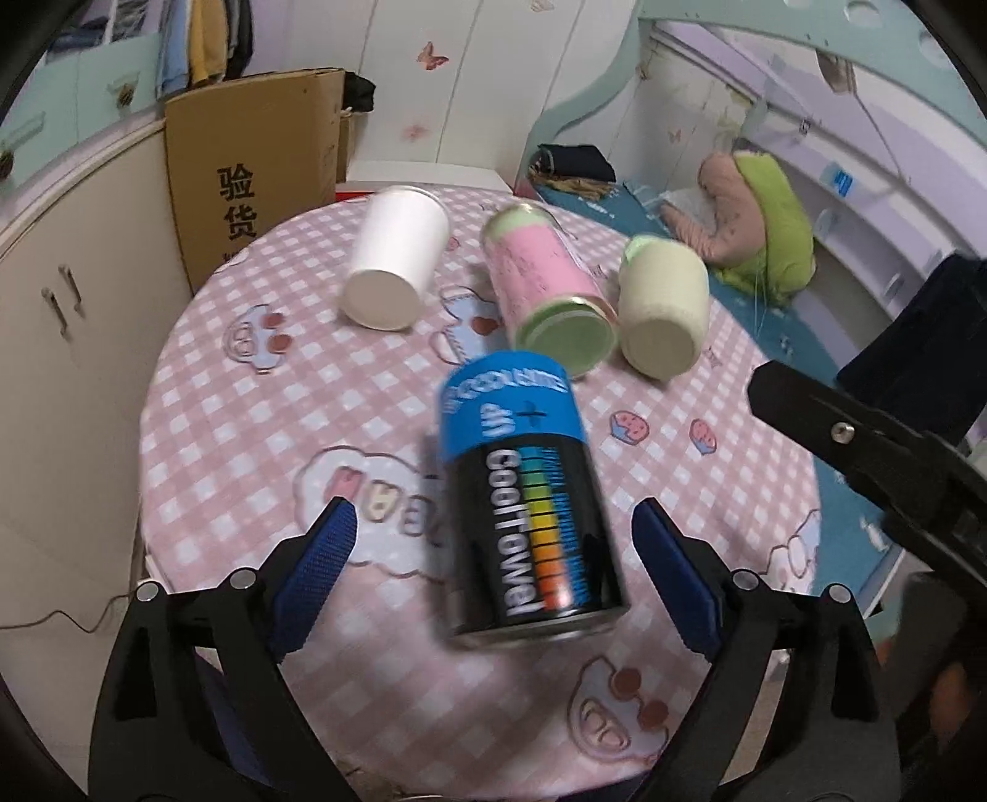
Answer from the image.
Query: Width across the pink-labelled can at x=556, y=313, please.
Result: Looks like 2.4in.
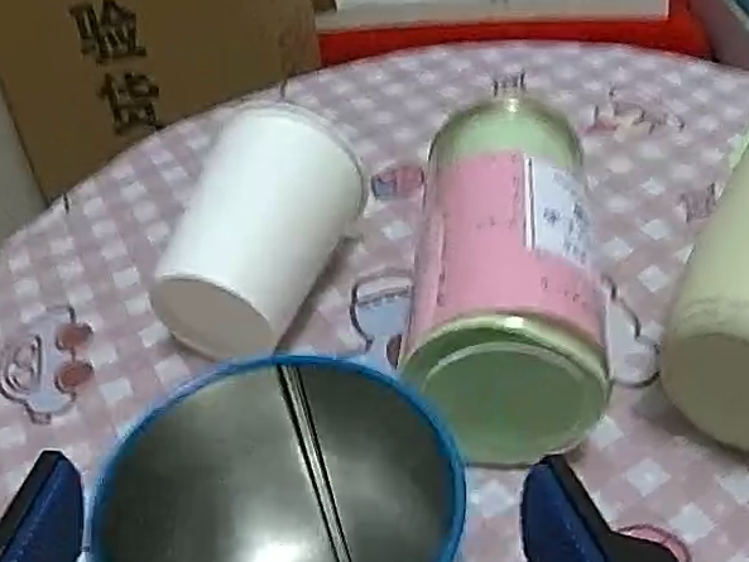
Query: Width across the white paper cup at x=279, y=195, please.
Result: Looks like 2.3in.
